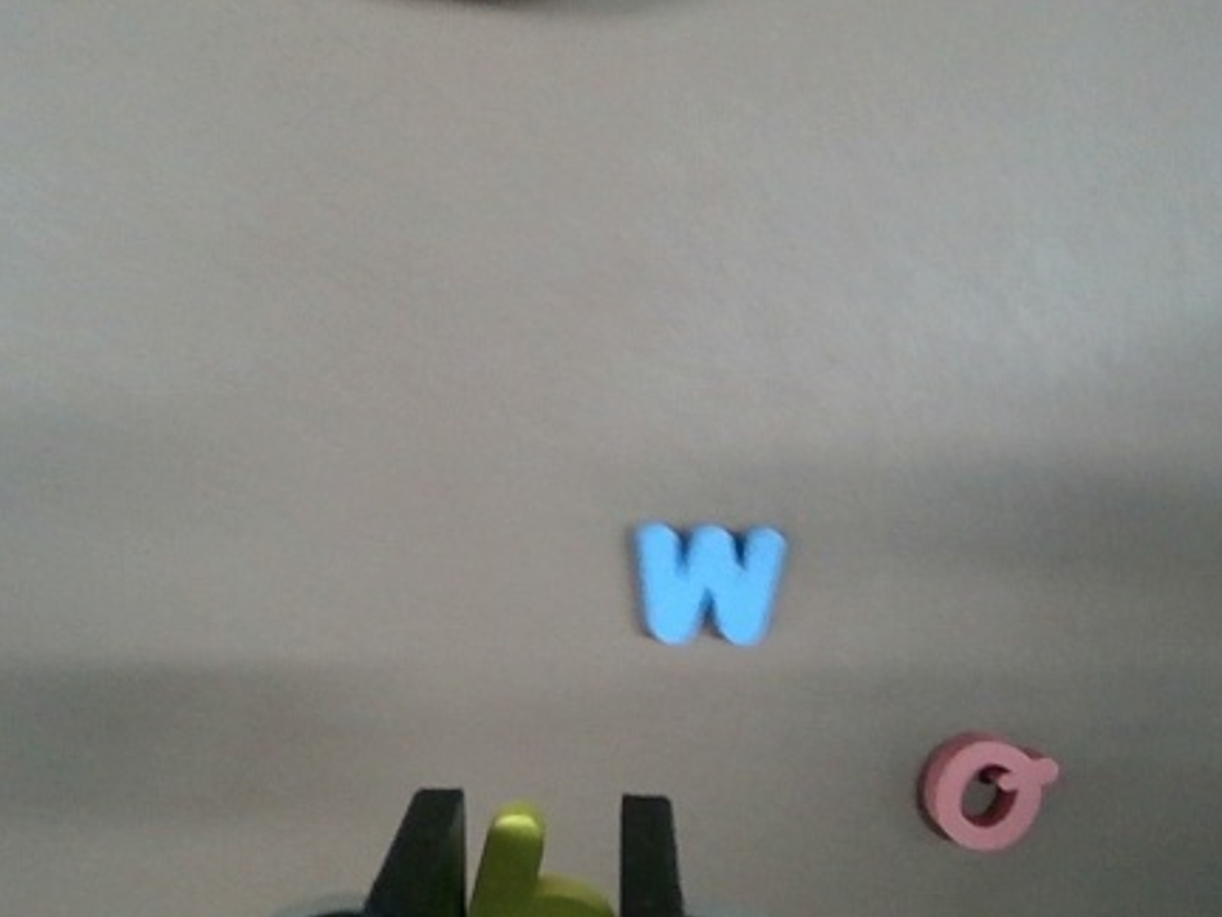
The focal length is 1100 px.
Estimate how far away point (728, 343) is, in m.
0.296
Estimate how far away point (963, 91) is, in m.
0.301
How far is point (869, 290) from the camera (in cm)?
30.1
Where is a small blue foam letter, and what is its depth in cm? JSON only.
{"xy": [697, 578], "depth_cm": 29.2}
